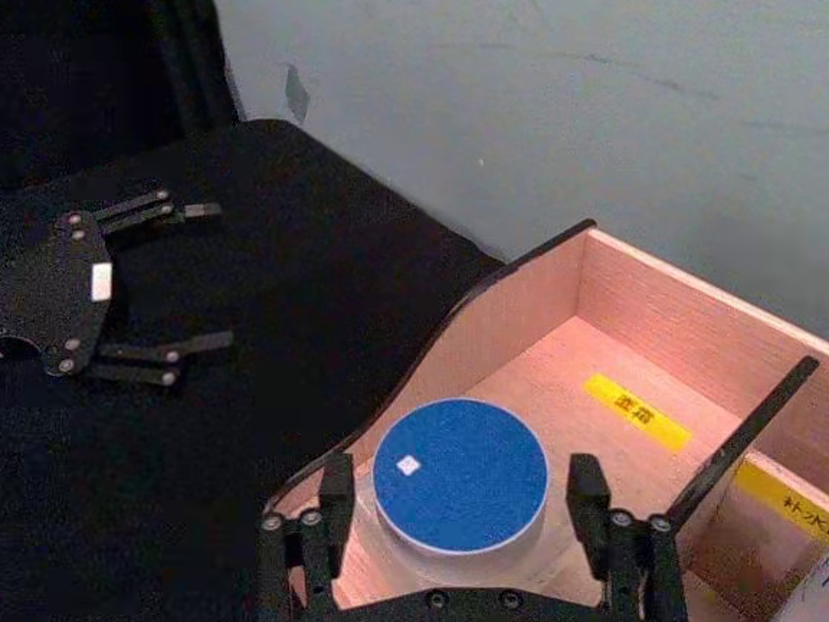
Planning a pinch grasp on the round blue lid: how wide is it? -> 0.046 m.
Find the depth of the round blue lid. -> 0.149 m.
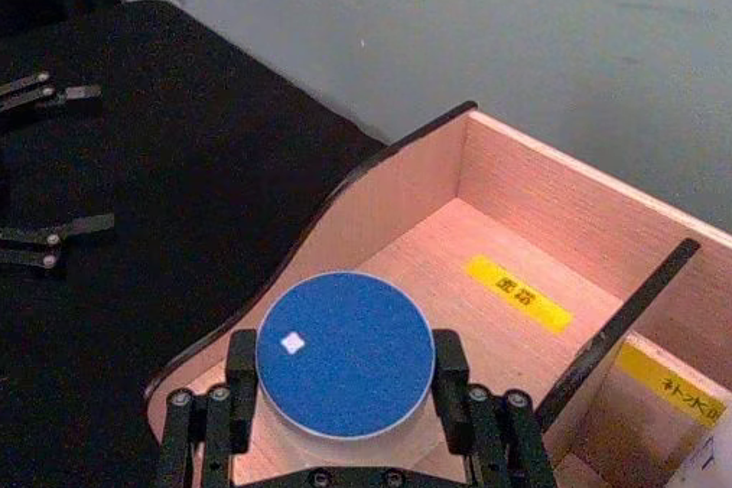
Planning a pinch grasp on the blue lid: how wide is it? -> 0.047 m.
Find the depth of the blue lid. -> 0.148 m.
